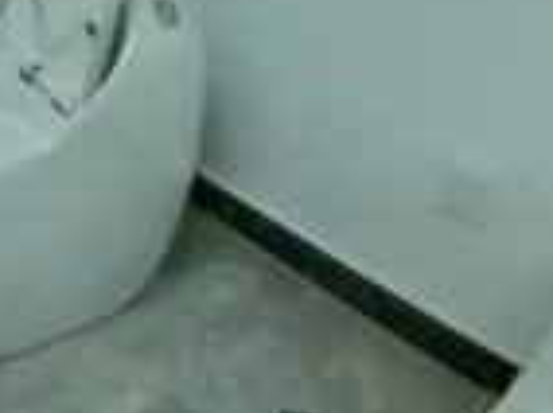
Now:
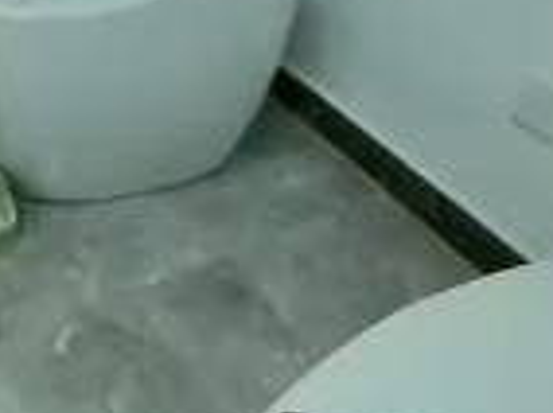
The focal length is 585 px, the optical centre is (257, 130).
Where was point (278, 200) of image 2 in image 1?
[210, 319]
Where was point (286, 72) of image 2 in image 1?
[199, 178]
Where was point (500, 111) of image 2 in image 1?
[425, 201]
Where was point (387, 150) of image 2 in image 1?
[313, 246]
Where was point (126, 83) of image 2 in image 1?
[37, 238]
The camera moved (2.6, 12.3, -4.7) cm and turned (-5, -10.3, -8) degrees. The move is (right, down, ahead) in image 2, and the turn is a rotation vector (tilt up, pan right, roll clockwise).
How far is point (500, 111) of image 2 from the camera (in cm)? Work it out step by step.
Match in image 1: (425, 201)
Lens distortion: too large to triangulate
Depth ≈ 96.9 cm
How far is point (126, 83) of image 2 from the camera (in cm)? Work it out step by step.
Match in image 1: (37, 238)
Lens distortion: too large to triangulate
Depth ≈ 91.8 cm
